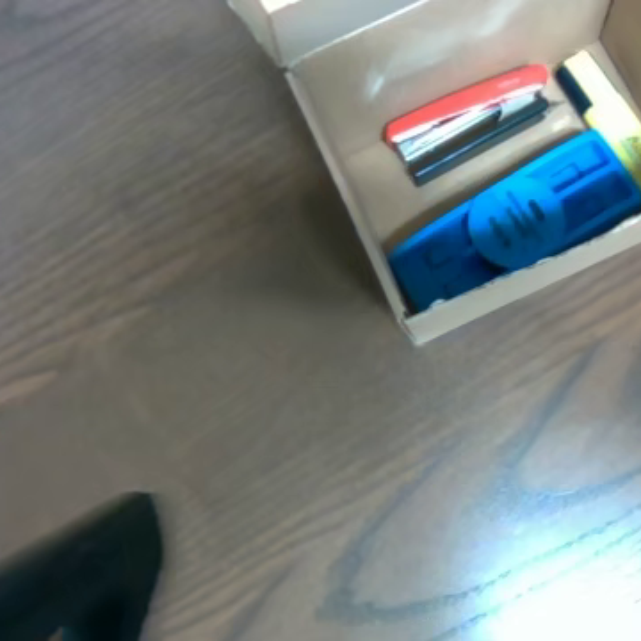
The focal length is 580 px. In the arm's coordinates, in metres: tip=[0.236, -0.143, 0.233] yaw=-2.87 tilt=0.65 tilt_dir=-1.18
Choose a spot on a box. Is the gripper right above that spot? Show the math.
Box: pixel (374, 56)
Spot straight below the gripper: (443, 459)
Error right in the picture ≈ -0.032 m
Error up in the picture ≈ 0.200 m
Picture right, in the arm's axes = (cos(yaw), sin(yaw)) = (cos(-2.87), sin(-2.87)) = (-0.963, -0.268)
Picture up, in the arm's axes = (-sin(yaw), cos(yaw)) = (0.268, -0.963)
Move = error right * picture right + error up * picture up = -0.032 * (-0.963, -0.268) + 0.200 * (0.268, -0.963) = (0.084, -0.184) m
New position = tip + move = (0.236, -0.143) + (0.084, -0.184) = (0.320, -0.327) m
Distance to move = sqrt(0.084^2 + (-0.184)^2) = 0.202 m
Lined up (within 0.02 m)? 0.202 >= 0.02, so no
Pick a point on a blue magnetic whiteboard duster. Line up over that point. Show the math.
Blue magnetic whiteboard duster: pixel (568, 196)
Spot straight below the gripper: (443, 459)
Error right in the picture ≈ 0.071 m
Error up in the picture ≈ 0.146 m
Picture right, in the arm's axes = (cos(yaw), sin(yaw)) = (cos(-2.87), sin(-2.87)) = (-0.963, -0.268)
Picture up, in the arm's axes = (-sin(yaw), cos(yaw)) = (0.268, -0.963)
Move = error right * picture right + error up * picture up = 0.071 * (-0.963, -0.268) + 0.146 * (0.268, -0.963) = (-0.029, -0.160) m
New position = tip + move = (0.236, -0.143) + (-0.029, -0.160) = (0.207, -0.303) m
Distance to move = sqrt((-0.029)^2 + (-0.160)^2) = 0.163 m
Lined up before moving (within 0.02 m)? 0.163 >= 0.02, so no
